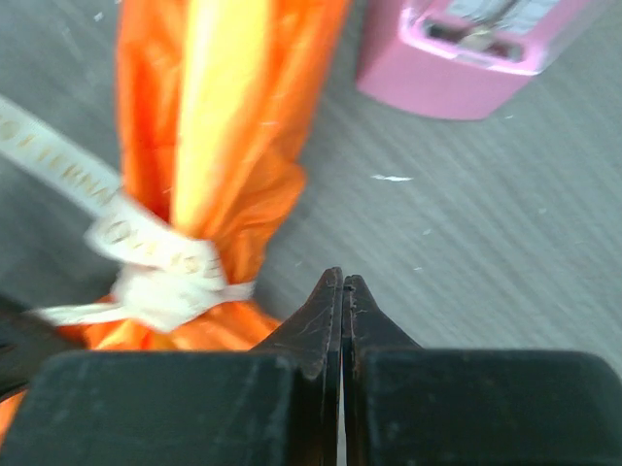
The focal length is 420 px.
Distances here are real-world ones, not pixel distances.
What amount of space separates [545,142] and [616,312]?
0.455ft

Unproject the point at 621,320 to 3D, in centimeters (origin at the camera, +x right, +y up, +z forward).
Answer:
(23.2, -6.6, 29.1)

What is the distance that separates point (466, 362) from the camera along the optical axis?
0.108 ft

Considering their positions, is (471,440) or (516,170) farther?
(516,170)

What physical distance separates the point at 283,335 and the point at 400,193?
0.641 ft

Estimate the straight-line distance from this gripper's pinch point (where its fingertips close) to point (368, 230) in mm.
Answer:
120

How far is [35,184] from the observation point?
0.791 feet

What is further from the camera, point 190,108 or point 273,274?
point 273,274

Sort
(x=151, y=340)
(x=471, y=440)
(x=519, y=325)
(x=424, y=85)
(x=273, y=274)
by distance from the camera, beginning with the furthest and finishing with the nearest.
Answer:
(x=519, y=325)
(x=273, y=274)
(x=424, y=85)
(x=151, y=340)
(x=471, y=440)

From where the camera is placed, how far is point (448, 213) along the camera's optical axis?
271 mm

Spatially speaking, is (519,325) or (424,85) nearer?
(424,85)

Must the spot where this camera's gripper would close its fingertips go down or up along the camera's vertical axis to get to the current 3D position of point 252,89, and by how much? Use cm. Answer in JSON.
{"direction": "up", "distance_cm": 7.4}

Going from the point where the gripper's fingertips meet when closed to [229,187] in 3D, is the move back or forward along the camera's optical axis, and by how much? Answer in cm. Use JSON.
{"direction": "forward", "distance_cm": 4.0}

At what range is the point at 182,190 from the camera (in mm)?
182

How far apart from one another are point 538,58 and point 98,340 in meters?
0.254

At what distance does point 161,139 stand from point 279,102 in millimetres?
62

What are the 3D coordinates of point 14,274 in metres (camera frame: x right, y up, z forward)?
(-0.159, -0.022, 0.241)

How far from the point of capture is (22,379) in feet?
0.641

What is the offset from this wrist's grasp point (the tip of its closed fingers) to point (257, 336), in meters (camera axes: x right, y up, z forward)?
(-0.038, -0.034, 0.062)

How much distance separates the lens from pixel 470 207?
0.273 m

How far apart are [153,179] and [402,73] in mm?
139

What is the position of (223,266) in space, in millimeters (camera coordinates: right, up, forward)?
(-42, -16, 211)

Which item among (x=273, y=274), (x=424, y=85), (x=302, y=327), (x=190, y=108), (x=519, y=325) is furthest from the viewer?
(x=519, y=325)

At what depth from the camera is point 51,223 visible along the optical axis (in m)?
0.243

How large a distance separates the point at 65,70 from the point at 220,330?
6.60 inches

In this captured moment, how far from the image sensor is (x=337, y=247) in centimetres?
26.3

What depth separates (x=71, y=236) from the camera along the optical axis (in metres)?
0.244
